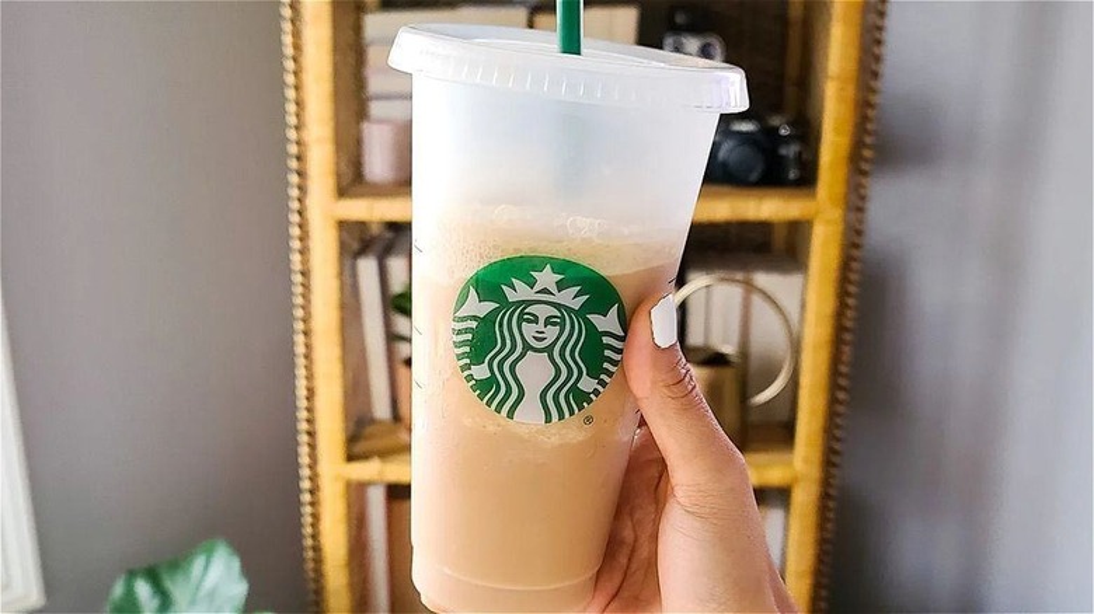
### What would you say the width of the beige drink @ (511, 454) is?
Maybe 6.7 cm.

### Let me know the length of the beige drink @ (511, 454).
11.9 cm, roughly.

